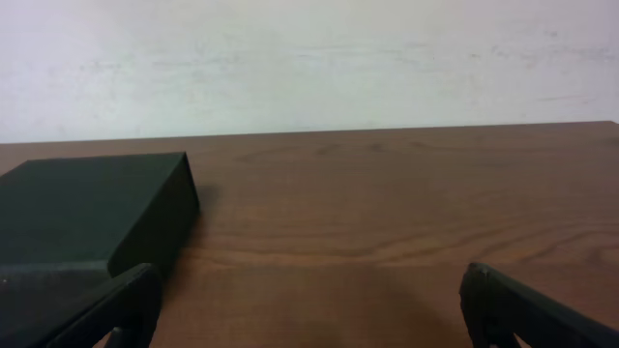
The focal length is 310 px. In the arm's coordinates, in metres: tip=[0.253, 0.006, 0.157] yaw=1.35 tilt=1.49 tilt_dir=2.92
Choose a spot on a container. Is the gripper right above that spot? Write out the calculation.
Container: at (87, 209)
Where the gripper would land: below the picture
Error right in the picture ≈ -0.214 m
Error up in the picture ≈ 0.172 m
Picture right, in the arm's axes = (cos(yaw), sin(yaw)) = (cos(1.35), sin(1.35)) = (0.219, 0.976)
Picture up, in the arm's axes = (-sin(yaw), cos(yaw)) = (-0.976, 0.219)
Move = error right × picture right + error up × picture up = -0.214 × (0.219, 0.976) + 0.172 × (-0.976, 0.219) = (-0.215, -0.171) m
Goal = tip + move = (0.253, 0.006) + (-0.215, -0.171) = (0.038, -0.165) m
Distance to move = √((-0.215)² + (-0.171)²) = 0.275 m
Lined up (within 0.02 m)? 0.275 ≥ 0.02, so no
